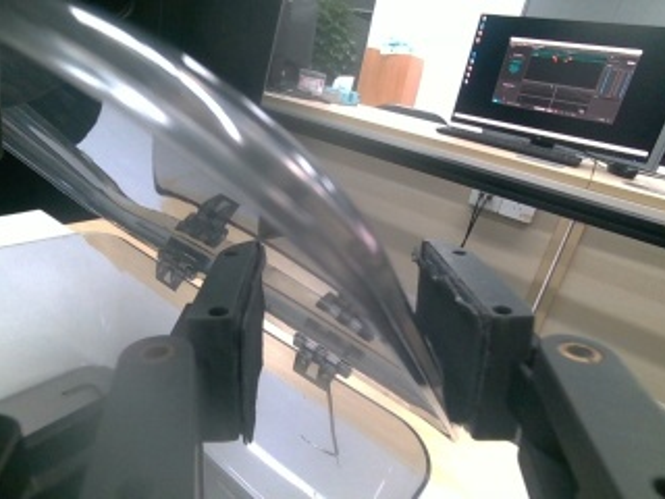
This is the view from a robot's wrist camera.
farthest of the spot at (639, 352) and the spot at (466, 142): The spot at (466, 142)
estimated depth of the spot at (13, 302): 0.24m
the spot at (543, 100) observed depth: 1.48m
